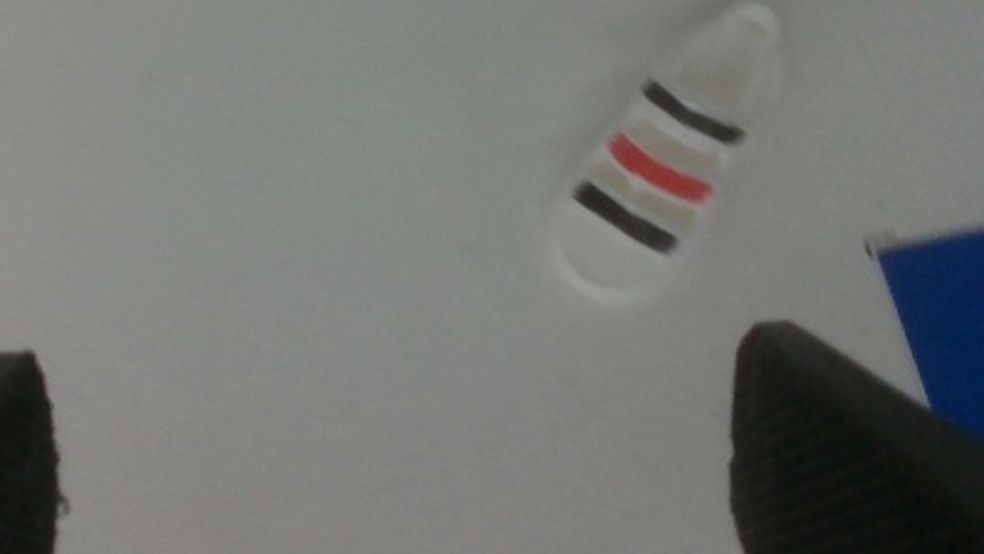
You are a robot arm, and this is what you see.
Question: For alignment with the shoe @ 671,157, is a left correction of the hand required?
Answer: No

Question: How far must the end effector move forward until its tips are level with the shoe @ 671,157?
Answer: 11.5 inches

